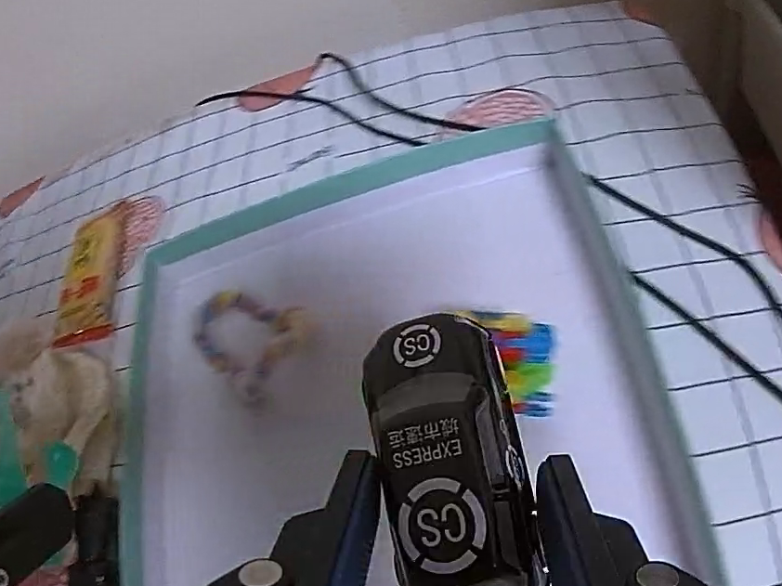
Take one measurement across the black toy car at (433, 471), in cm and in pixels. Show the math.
True size ≈ 2.8 cm
Edge pixels: (380, 481), (522, 455)
Size in pixels = √((522 - 380)² + (481 - 455)²) = 144 px
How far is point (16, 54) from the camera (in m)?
0.359
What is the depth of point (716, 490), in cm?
19.6
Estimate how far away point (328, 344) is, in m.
0.262
